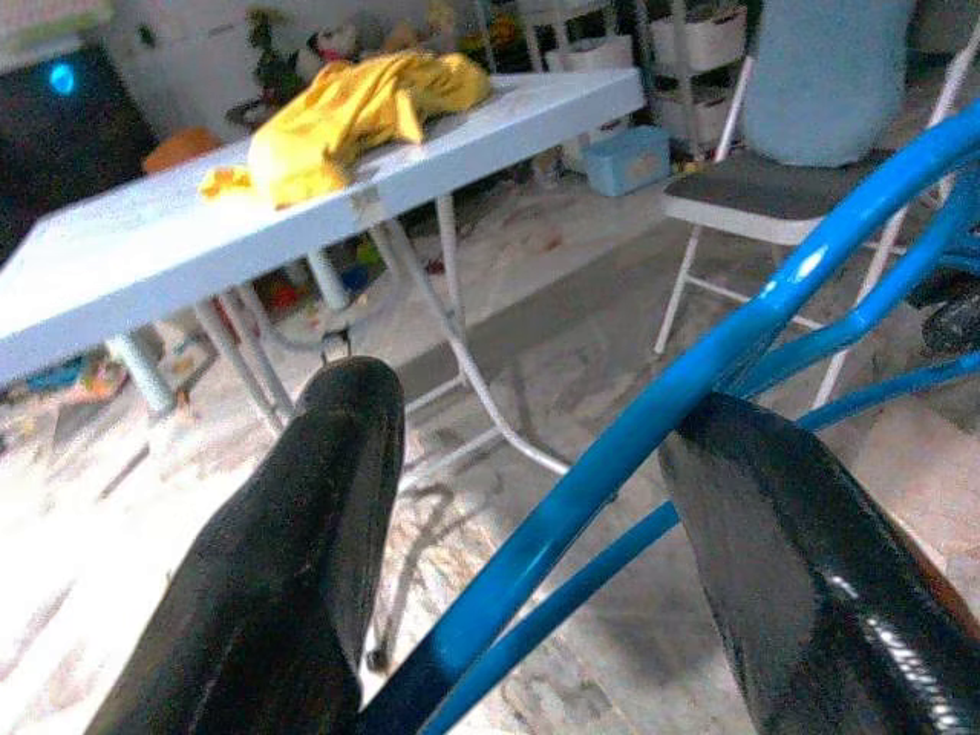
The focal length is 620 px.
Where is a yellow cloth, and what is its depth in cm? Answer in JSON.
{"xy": [362, 106], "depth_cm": 70.4}
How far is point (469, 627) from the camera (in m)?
0.07
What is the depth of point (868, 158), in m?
1.14
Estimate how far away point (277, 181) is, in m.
0.62
